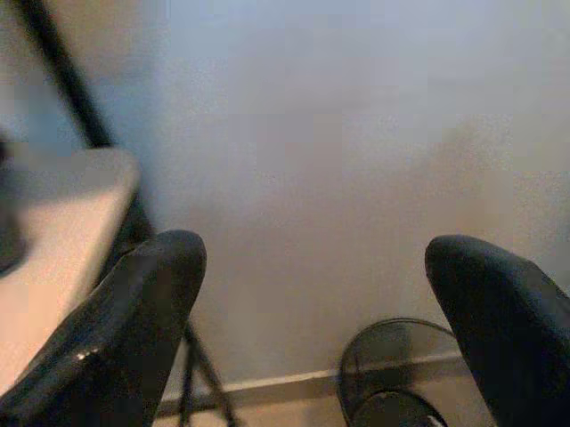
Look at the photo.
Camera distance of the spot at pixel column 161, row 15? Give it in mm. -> Approximately 334mm.
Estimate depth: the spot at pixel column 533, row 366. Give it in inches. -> Approximately 2.4in.
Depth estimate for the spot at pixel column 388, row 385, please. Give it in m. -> Approximately 0.820m.
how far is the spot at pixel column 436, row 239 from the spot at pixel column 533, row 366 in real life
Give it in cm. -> Approximately 4.4cm.
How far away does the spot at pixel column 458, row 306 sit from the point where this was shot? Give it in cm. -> Approximately 8.7cm.
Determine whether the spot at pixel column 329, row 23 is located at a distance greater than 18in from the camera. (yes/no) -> No.
